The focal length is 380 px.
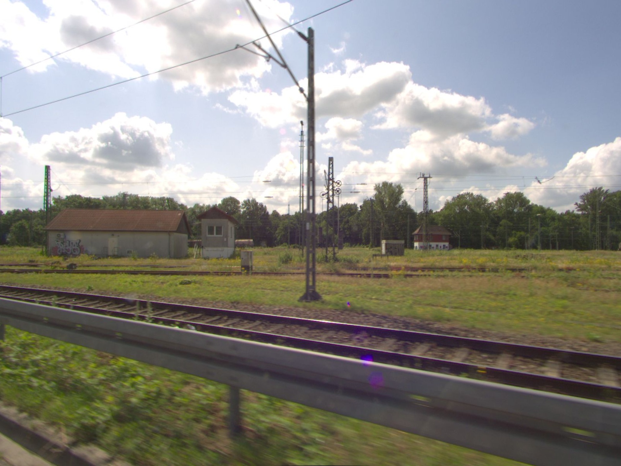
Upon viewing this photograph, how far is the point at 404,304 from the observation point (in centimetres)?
1056

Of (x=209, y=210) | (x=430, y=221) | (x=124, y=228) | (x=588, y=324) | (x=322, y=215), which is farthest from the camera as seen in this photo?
(x=430, y=221)

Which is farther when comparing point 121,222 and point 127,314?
point 121,222

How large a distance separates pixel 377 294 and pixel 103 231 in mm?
48068

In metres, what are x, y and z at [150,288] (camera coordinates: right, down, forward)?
(-5.73, 1.92, 13.83)

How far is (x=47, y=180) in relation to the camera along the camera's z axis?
181 ft

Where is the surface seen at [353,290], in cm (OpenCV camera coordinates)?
(147, 187, 1277)

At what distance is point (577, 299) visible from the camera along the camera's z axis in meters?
10.7

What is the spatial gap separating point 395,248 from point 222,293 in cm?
4810

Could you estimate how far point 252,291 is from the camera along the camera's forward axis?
12.9 m

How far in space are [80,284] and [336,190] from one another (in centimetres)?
2177

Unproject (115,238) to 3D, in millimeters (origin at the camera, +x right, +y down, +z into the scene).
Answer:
(-25397, 707, 50605)

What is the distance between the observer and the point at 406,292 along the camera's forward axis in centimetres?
1237

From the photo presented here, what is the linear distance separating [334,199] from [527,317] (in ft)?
83.2

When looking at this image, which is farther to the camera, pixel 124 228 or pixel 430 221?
pixel 430 221

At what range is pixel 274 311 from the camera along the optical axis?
960 centimetres

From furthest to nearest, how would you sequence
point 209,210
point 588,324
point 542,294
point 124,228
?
point 124,228
point 209,210
point 542,294
point 588,324

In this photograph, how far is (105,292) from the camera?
13.6 m

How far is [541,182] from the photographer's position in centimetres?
2587

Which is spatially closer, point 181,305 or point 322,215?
point 181,305

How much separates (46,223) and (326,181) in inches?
1804

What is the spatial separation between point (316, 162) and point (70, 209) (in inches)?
2146

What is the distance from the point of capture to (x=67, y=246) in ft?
164
